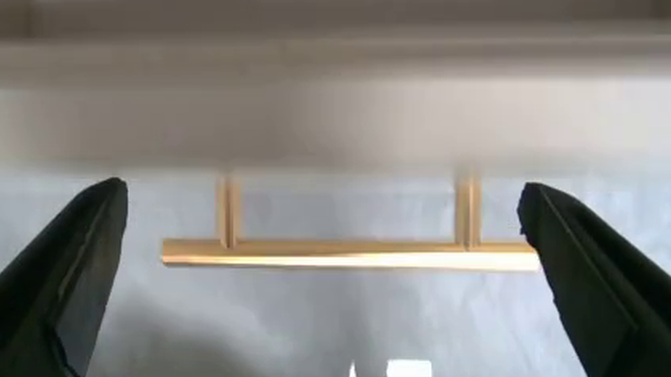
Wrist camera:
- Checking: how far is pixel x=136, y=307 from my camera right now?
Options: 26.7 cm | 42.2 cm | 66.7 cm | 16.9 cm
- 66.7 cm
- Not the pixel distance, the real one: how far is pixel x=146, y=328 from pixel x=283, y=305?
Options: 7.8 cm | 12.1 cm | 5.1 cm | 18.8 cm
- 18.8 cm
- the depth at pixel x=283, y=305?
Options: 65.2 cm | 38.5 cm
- 65.2 cm
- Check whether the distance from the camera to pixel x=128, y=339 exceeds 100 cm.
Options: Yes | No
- No
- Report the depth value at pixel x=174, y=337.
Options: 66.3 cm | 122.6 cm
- 66.3 cm
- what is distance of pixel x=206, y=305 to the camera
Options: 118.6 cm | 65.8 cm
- 65.8 cm
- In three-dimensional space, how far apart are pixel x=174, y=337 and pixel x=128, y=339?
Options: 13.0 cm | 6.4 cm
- 6.4 cm
